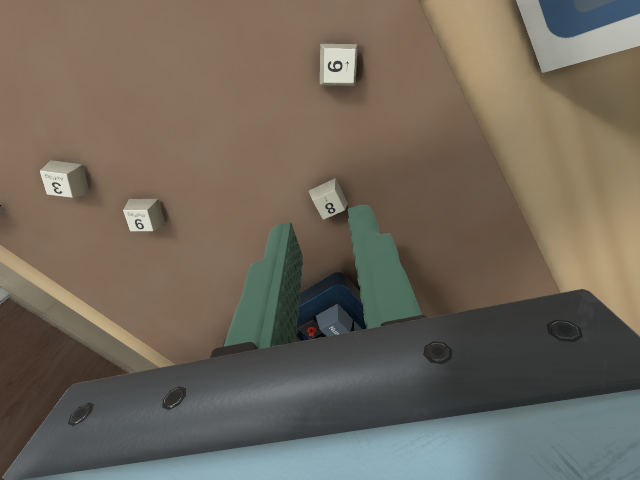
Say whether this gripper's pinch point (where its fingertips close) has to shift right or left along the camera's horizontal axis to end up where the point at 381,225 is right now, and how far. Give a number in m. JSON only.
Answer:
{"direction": "right", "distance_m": 0.037}

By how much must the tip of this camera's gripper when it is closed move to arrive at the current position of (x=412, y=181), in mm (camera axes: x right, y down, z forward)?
(52, -31, 37)

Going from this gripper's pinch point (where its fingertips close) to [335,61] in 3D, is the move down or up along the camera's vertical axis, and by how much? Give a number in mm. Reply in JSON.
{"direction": "up", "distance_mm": 78}

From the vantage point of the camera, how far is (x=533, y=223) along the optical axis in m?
0.212

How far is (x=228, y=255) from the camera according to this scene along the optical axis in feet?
0.707

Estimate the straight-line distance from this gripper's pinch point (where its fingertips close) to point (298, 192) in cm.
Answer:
5.0

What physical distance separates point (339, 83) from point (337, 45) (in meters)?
0.017

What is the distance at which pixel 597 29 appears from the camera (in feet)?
0.442

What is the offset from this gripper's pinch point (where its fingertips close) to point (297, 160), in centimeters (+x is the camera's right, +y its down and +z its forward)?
(-1.5, -4.2, 3.1)

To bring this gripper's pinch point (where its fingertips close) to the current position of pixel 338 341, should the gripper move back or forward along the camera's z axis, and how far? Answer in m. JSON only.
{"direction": "back", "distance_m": 0.088}

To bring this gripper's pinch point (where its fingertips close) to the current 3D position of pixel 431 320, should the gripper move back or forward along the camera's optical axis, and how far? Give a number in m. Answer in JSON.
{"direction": "back", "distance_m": 0.090}

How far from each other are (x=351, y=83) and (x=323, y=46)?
20 millimetres

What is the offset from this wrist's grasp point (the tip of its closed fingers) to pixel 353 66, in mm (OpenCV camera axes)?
(13, -76, -4)

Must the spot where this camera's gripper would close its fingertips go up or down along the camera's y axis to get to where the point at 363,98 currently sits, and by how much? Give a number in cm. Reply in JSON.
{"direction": "up", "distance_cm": 6.9}

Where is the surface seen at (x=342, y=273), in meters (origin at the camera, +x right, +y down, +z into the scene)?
(0.015, 0.023, 0.219)

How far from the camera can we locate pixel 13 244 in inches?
8.32

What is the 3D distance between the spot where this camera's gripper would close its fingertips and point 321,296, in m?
0.072

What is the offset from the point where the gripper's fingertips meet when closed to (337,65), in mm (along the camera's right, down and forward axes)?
(6, -77, -4)

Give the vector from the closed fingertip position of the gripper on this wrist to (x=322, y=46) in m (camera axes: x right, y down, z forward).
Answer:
(-0.001, -0.086, -0.003)

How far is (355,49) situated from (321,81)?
21 millimetres
